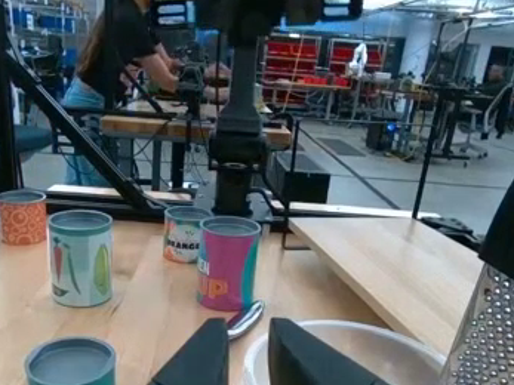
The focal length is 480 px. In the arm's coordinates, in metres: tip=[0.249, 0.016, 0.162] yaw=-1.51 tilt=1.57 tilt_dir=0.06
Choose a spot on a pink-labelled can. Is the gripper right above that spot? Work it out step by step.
Pink-labelled can: pixel (219, 243)
Spot straight below the gripper: below the picture
Error right in the picture ≈ 0.007 m
Error up in the picture ≈ 0.356 m
Picture right, in the arm's axes = (cos(yaw), sin(yaw)) = (cos(-1.51), sin(-1.51)) = (0.061, -0.998)
Picture up, in the arm's axes = (-sin(yaw), cos(yaw)) = (0.998, 0.061)
Move = error right × picture right + error up × picture up = 0.007 × (0.061, -0.998) + 0.356 × (0.998, 0.061) = (0.356, 0.015) m
Target = tip + move = (0.249, 0.016) + (0.356, 0.015) = (0.605, 0.031) m
Distance to move = √(0.356² + 0.015²) = 0.356 m
Lined up (within 0.02 m)? 0.356 ≥ 0.02, so no
